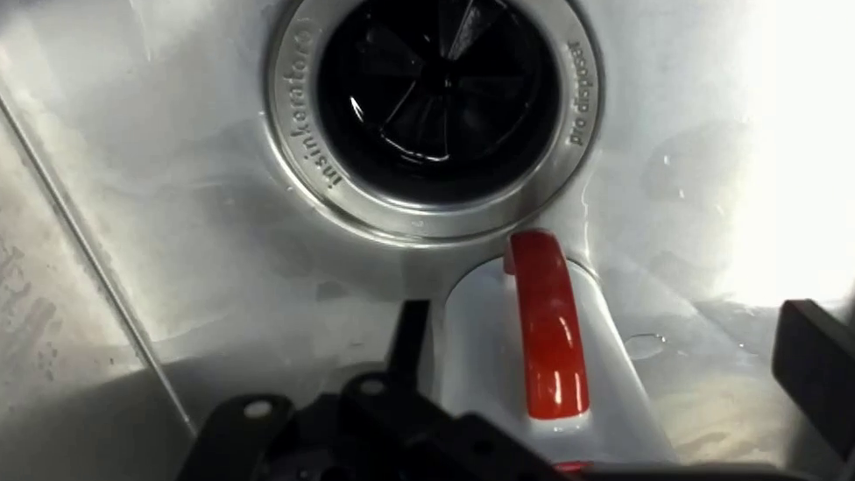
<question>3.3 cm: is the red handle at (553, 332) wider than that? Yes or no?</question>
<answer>no</answer>
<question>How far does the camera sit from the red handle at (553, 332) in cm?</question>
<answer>17.6</answer>
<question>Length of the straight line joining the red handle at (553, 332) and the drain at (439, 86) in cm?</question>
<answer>11.4</answer>
